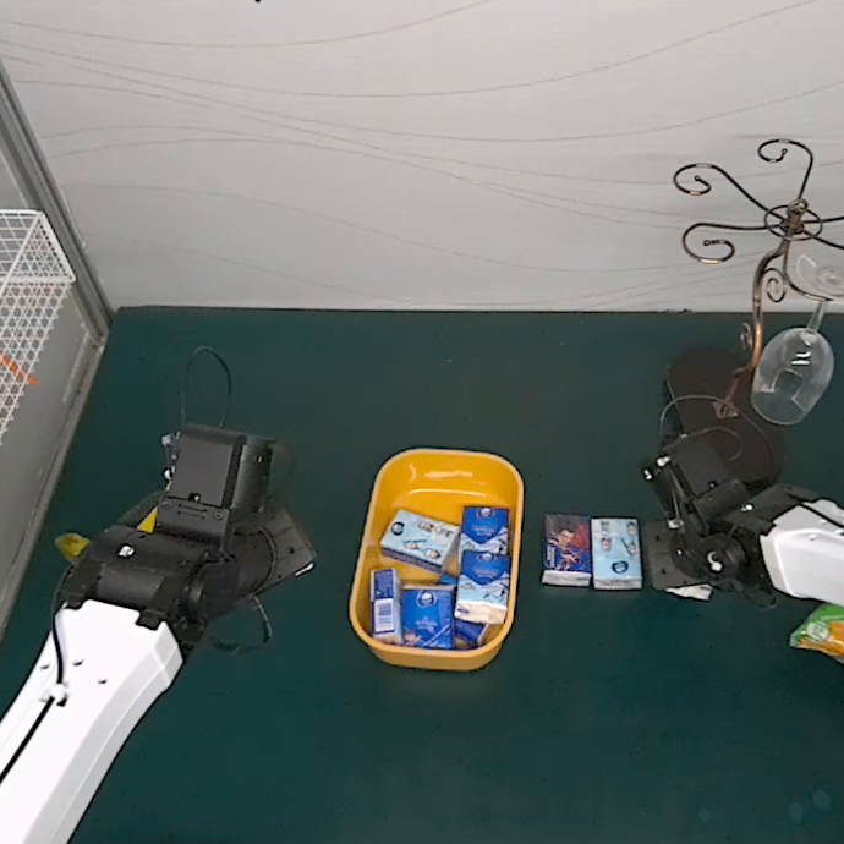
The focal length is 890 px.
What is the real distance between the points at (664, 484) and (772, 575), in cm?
13.0
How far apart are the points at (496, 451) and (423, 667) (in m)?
0.251
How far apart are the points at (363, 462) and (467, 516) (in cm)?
13.2
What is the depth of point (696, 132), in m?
1.073
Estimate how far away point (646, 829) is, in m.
0.826
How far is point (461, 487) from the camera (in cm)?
103.1
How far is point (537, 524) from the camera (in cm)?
98.6
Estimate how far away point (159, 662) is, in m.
0.509
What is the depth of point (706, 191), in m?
0.904
